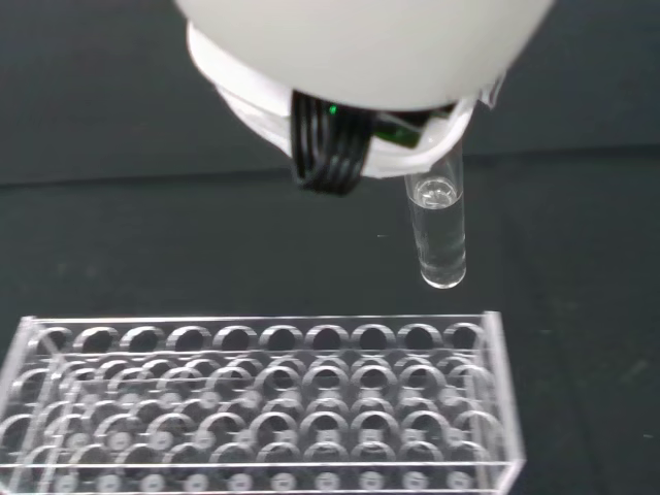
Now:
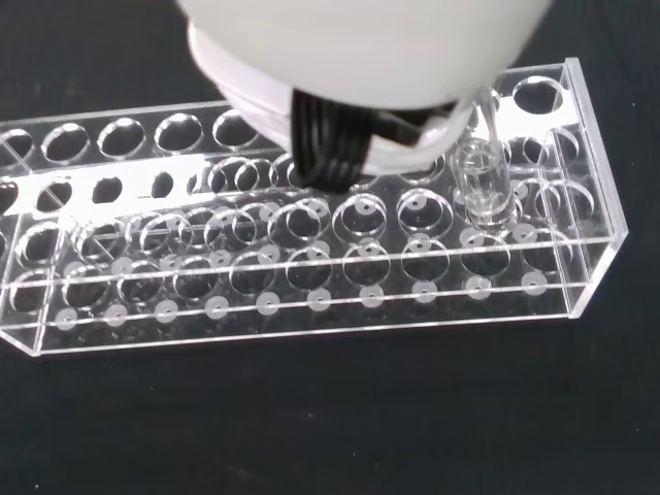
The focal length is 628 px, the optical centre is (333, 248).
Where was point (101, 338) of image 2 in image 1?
out of view
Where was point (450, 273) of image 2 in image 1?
[392, 470]
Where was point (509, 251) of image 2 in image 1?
[440, 454]
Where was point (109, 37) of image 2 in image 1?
[128, 233]
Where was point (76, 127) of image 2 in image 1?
[107, 329]
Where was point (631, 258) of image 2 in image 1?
[535, 468]
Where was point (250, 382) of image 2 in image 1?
out of view
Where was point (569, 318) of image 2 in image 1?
out of view
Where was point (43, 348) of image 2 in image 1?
out of view
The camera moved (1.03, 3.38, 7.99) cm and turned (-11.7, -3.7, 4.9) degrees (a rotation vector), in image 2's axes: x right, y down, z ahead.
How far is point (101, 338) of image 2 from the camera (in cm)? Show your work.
In image 1: out of view, so can't triangulate
Estimated depth ≈ 29.2 cm
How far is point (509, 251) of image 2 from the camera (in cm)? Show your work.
In image 1: (440, 454)
Lens distortion: small
Corrected for the turn = (440, 454) rotated by (11.7, 3.7, -4.9) degrees = (488, 310)
Parallax in y = 310 - 251 = 59 px
Pixels from centre = 310 - 248 = 62 px
Depth = (focal length · move down - pixels from centre · move ahead) / parallax = (628 · 3.38 - 62 · 7.99) / 59 = (2122.64 - 495.38) / 59 = 1627.26 / 59 = 27.6 cm
